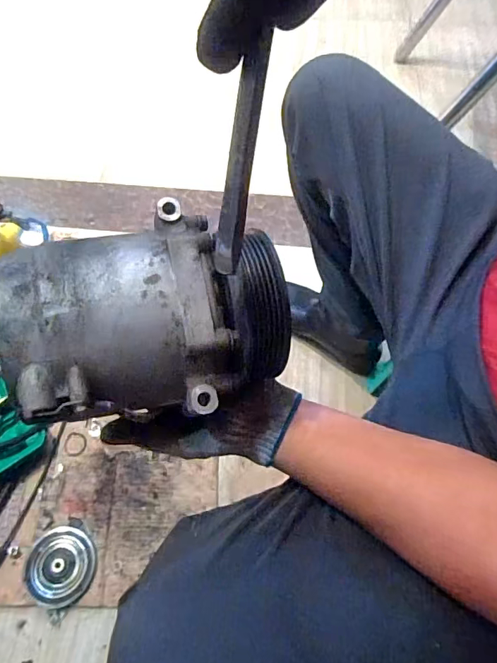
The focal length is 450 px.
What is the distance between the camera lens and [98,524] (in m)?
0.74

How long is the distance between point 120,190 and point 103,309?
95.5 centimetres

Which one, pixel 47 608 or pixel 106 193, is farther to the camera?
pixel 106 193

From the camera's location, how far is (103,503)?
0.75m

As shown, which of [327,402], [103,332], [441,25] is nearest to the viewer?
[103,332]

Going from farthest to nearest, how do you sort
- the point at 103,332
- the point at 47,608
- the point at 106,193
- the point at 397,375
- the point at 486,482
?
the point at 106,193 > the point at 47,608 > the point at 397,375 > the point at 486,482 > the point at 103,332

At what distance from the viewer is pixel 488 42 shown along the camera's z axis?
1.47 m

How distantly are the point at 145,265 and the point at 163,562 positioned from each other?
0.690ft

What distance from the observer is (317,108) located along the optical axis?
1.736ft

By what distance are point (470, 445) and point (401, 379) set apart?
97 mm

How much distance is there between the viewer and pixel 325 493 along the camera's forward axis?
0.34m

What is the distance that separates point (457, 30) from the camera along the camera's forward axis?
143.2 centimetres

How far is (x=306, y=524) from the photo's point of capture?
1.118 ft

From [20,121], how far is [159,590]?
259.9cm

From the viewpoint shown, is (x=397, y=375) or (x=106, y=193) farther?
(x=106, y=193)

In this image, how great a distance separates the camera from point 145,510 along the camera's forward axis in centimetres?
74.5

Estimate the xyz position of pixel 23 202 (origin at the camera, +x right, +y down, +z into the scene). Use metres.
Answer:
(-0.572, -0.325, 1.084)

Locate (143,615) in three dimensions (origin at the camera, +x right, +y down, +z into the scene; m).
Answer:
(-0.070, 0.182, 0.291)

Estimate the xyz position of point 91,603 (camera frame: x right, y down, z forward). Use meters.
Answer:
(-0.246, 0.415, 0.687)

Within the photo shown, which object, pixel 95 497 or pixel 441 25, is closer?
pixel 95 497

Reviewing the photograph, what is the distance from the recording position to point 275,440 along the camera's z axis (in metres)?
0.34

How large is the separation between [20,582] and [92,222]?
29.82 inches
